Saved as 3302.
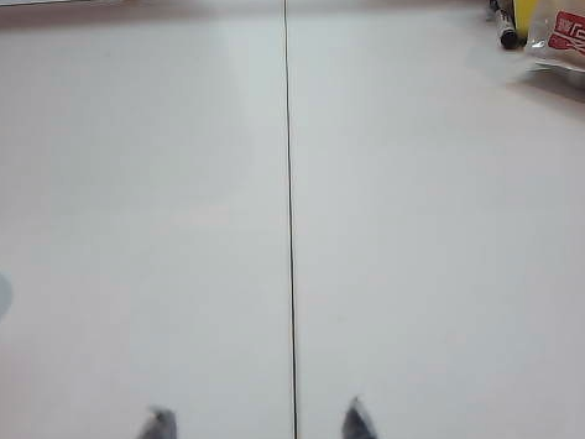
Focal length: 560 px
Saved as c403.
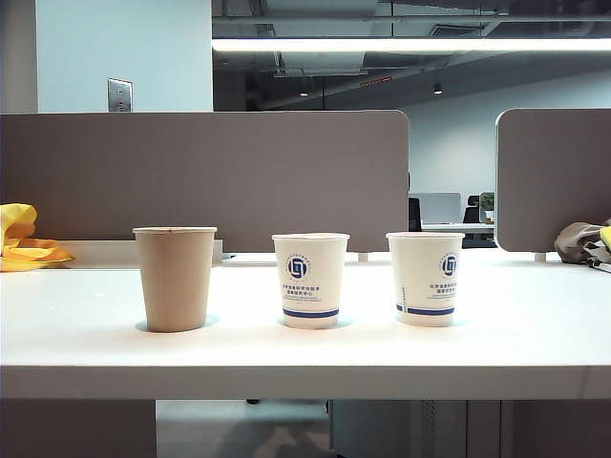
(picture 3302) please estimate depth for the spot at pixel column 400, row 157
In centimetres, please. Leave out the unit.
39.5
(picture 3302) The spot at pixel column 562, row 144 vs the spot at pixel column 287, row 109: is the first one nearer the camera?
yes
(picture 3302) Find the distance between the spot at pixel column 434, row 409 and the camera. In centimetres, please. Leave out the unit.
23.6
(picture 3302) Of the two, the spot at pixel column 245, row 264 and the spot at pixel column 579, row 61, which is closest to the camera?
spot at pixel column 245, row 264
